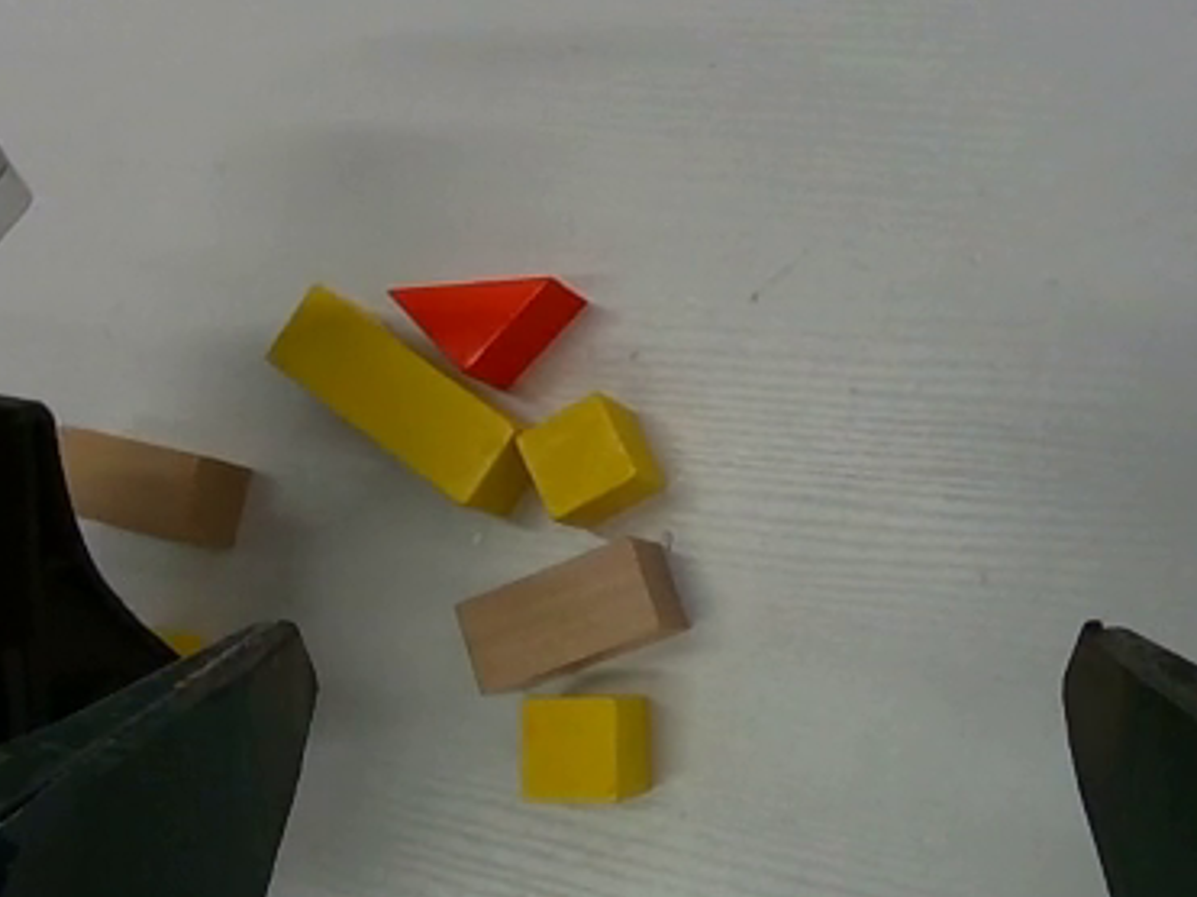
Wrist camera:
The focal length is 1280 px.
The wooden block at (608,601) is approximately 0.024 meters in width.
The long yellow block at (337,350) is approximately 0.024 meters in width.
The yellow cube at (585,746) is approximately 0.031 meters in width.
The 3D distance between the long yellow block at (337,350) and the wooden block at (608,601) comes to 0.102 meters.
